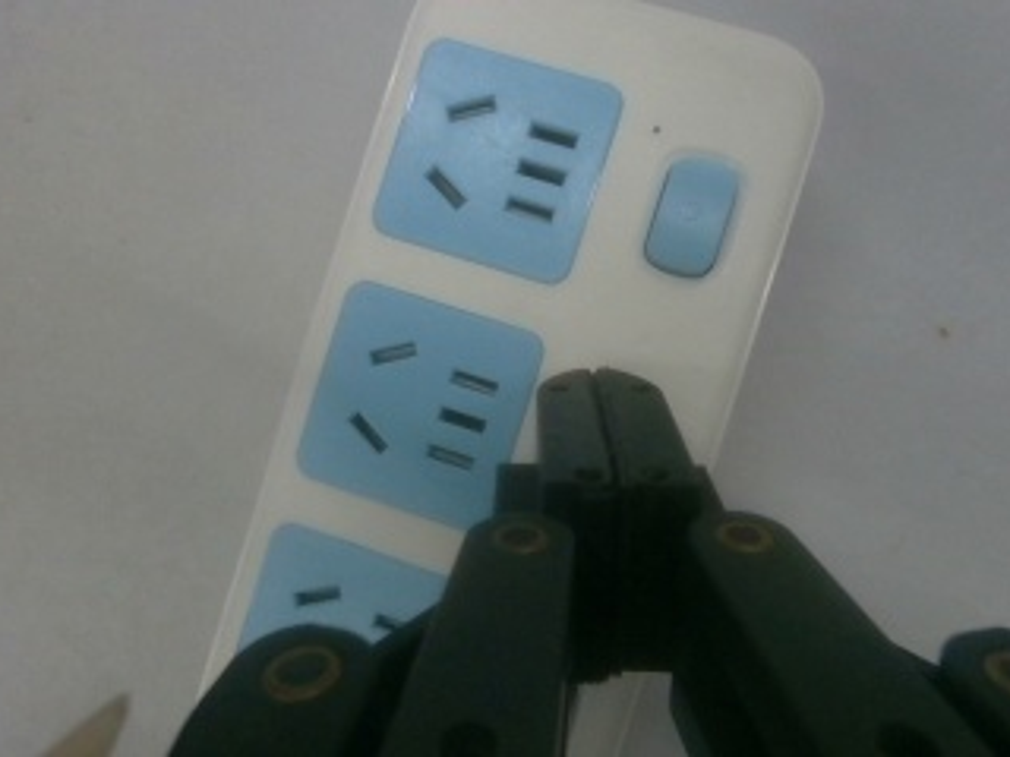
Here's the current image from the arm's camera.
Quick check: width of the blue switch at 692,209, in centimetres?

Somewhere near 1 cm.

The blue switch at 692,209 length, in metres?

Approximately 0.02 m.

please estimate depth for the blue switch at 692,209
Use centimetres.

Roughly 10 cm from the viewpoint.

